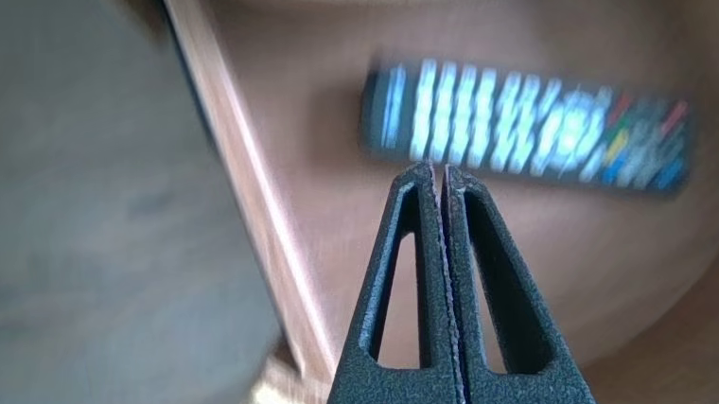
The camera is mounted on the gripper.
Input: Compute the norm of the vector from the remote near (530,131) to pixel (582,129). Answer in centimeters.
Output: ~2.9 centimeters
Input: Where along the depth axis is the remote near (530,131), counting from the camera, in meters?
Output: 0.331 meters, roughly.
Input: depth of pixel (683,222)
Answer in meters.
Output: It's about 0.345 meters away.
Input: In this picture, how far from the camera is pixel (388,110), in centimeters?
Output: About 32.6 centimeters.
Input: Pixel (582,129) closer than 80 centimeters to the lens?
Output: yes
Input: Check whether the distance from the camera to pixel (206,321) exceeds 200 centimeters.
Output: no
